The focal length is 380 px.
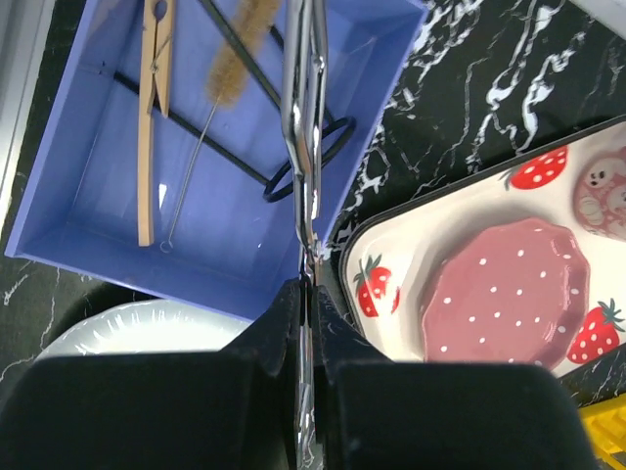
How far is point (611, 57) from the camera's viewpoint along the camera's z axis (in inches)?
14.11

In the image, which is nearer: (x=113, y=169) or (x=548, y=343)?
(x=113, y=169)

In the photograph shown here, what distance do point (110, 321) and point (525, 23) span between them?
0.41 m

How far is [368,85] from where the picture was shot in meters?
0.27

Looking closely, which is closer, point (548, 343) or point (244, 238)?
point (244, 238)

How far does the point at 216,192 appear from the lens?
0.951 ft

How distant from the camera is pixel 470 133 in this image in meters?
0.34

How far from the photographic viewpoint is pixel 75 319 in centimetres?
28.9

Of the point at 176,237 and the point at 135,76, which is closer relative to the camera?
the point at 135,76

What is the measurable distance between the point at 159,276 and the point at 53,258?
0.06 metres

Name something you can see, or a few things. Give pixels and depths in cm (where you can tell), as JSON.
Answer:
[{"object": "wire-handled bristle brush", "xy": [229, 80]}, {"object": "blue bin", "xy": [88, 186], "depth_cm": 26.6}, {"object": "wooden peg-like holder", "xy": [146, 147], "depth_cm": 25.8}]

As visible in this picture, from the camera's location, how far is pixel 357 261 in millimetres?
332

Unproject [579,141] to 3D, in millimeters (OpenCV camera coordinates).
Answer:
(256, -94, 363)

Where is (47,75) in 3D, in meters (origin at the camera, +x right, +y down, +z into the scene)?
(-0.176, -0.107, 0.248)

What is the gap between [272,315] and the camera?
0.10 m

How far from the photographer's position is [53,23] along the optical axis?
0.24 metres

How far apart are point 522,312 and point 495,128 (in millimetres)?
189

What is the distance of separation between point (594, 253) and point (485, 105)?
0.21 meters
